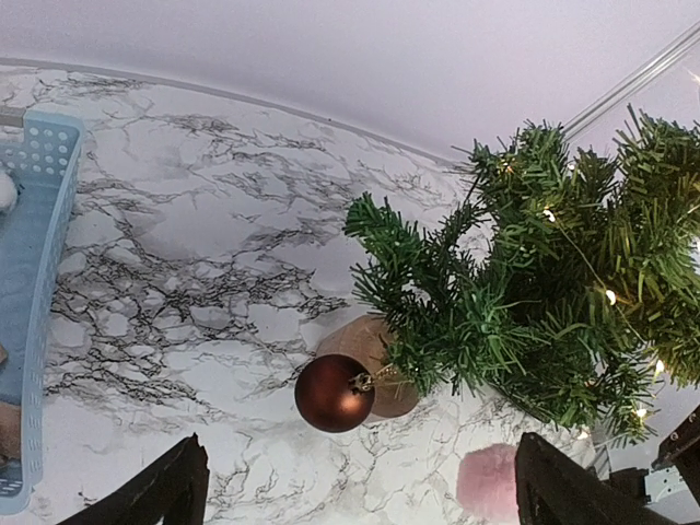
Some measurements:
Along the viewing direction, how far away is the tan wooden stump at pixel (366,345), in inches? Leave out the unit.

14.0

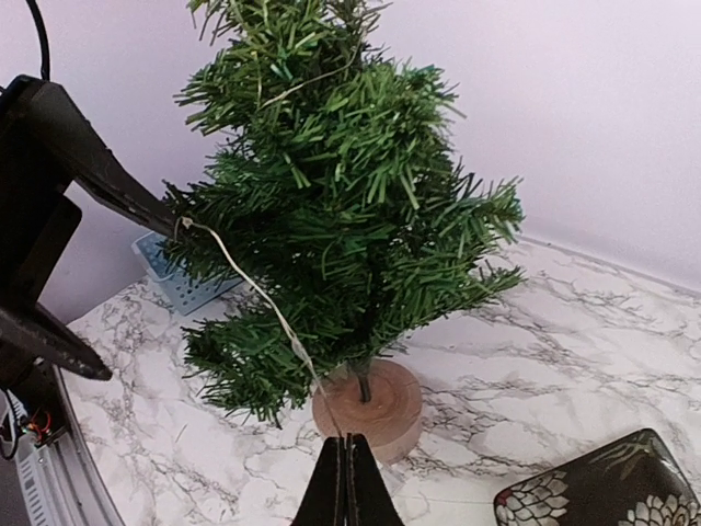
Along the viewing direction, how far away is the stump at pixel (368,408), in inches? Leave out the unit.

13.4

